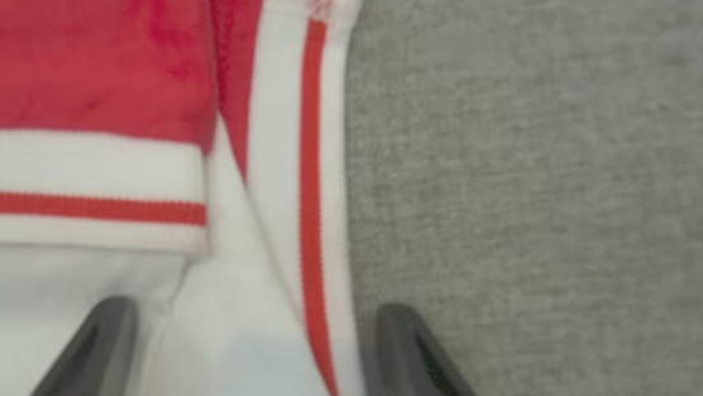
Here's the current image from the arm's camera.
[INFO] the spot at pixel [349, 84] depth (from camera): 11.1 centimeters
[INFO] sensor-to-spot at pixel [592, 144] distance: 10.6 centimeters
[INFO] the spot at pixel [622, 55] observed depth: 11.1 centimeters
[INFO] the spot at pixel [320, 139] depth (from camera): 10.6 centimeters
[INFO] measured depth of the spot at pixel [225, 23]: 10.9 centimeters
